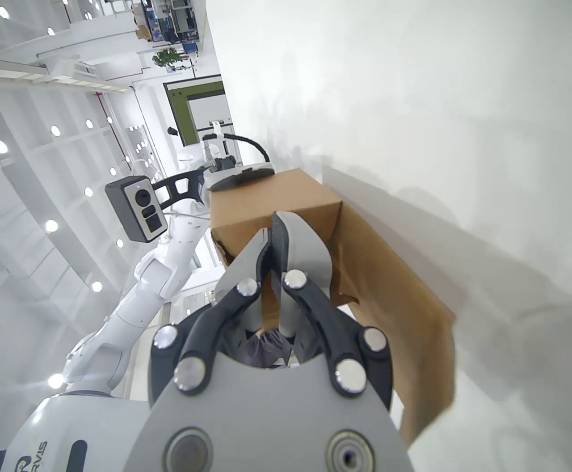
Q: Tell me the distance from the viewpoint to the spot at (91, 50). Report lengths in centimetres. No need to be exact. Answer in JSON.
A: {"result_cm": 398}
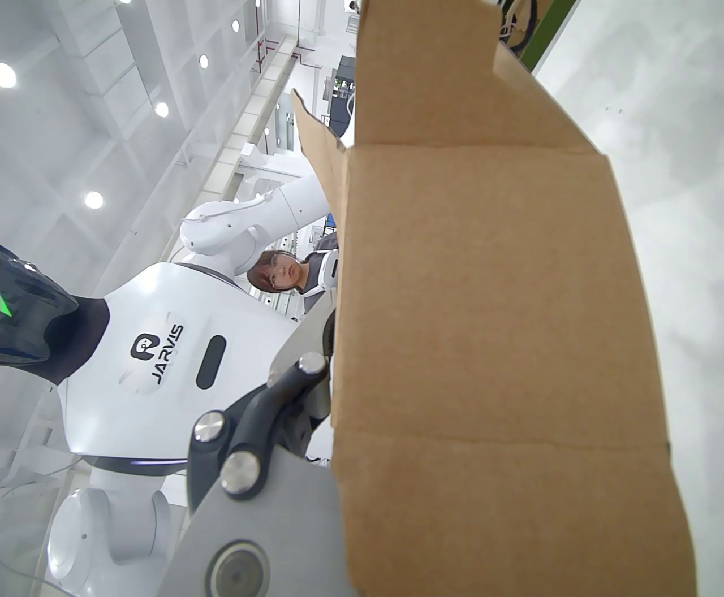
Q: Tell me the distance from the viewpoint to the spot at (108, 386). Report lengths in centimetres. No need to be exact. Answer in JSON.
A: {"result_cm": 30}
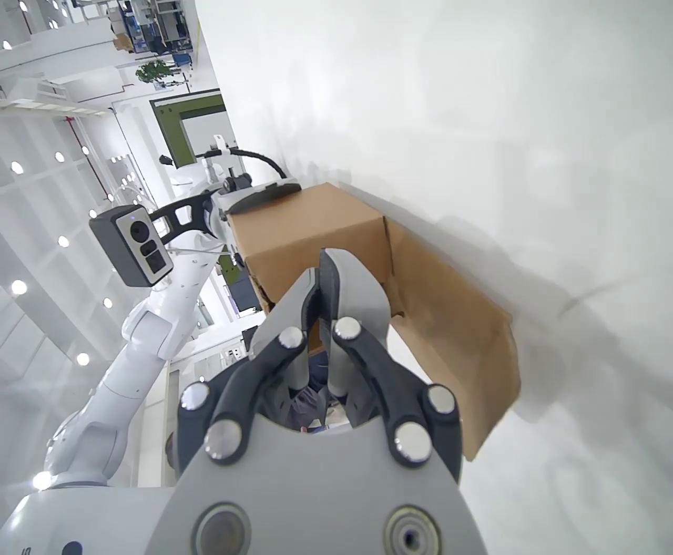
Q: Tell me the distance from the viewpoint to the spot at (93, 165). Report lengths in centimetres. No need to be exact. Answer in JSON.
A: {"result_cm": 560}
